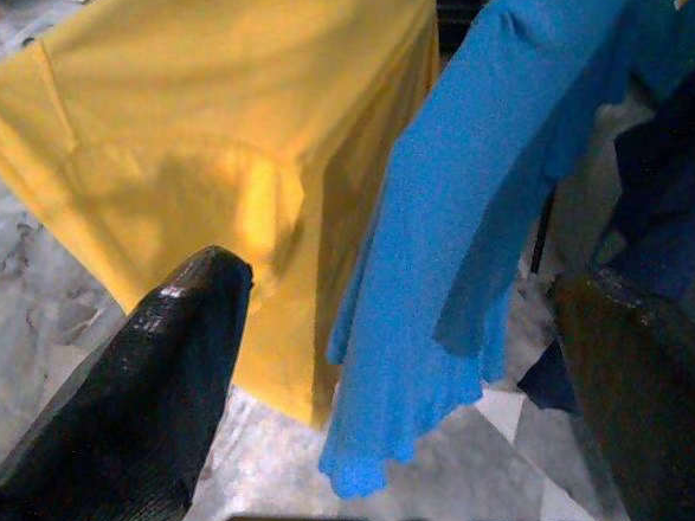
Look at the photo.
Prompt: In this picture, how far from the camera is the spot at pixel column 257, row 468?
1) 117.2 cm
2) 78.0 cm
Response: 2

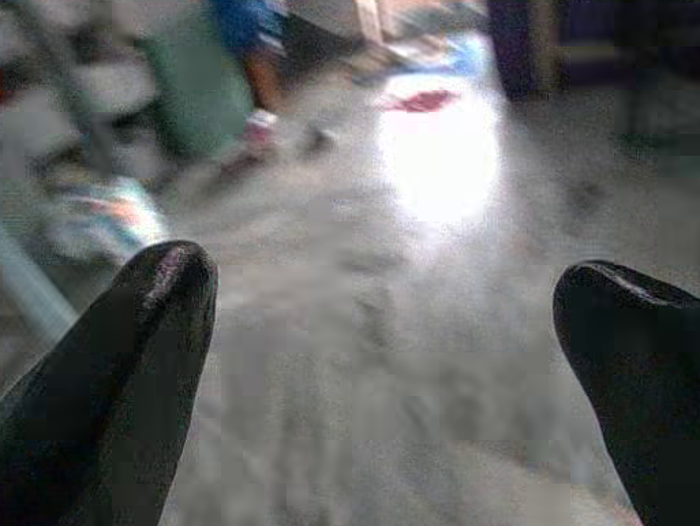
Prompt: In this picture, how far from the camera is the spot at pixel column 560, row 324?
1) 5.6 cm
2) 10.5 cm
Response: 2

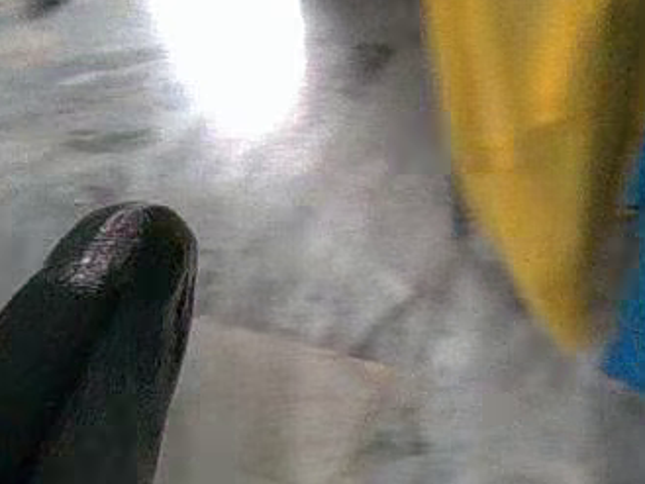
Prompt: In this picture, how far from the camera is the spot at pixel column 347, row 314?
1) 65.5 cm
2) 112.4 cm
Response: 2

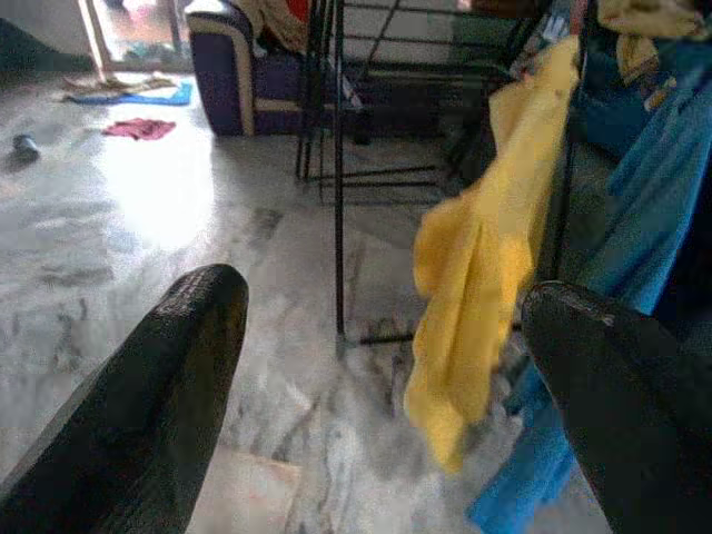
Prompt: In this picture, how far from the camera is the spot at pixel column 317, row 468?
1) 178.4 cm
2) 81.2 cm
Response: 2

